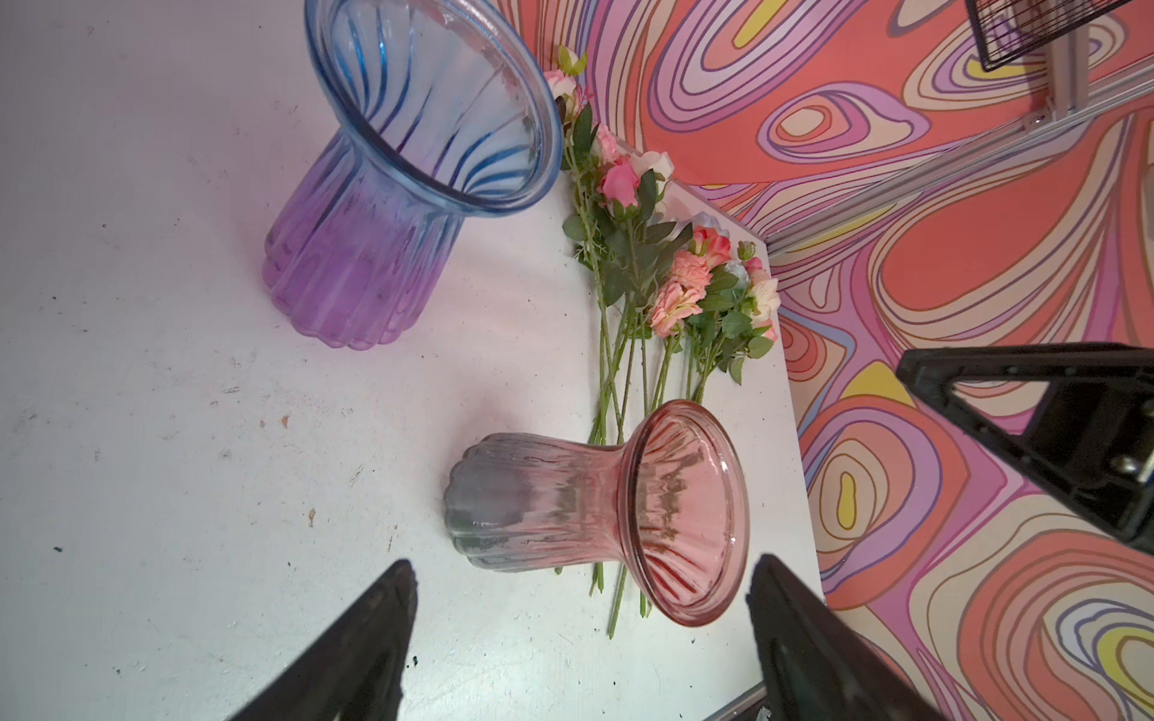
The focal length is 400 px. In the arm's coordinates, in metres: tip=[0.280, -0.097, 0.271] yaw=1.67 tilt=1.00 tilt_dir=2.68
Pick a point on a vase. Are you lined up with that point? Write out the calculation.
Vase: at (398, 173)
Going straight down, the gripper lands at: (338, 533)
Offset right in the image ≈ -0.043 m (measured parallel to the ground, though from here the point appears right of the landing spot)
Offset up in the image ≈ 0.117 m
Image right, in the arm's axes = (cos(yaw), sin(yaw)) = (cos(1.67), sin(1.67)) = (-0.099, 0.995)
Image up, in the arm's axes = (-sin(yaw), cos(yaw)) = (-0.995, -0.099)
Move = offset right · image right + offset up · image up = -0.043 · (-0.099, 0.995) + 0.117 · (-0.995, -0.099) = (-0.112, -0.054) m
Target = tip + move = (0.280, -0.097) + (-0.112, -0.054) = (0.168, -0.151) m
Distance to move = √((-0.112)² + (-0.054)²) = 0.124 m
Lined up (within 0.02 m)? 0.124 ≥ 0.02, so no
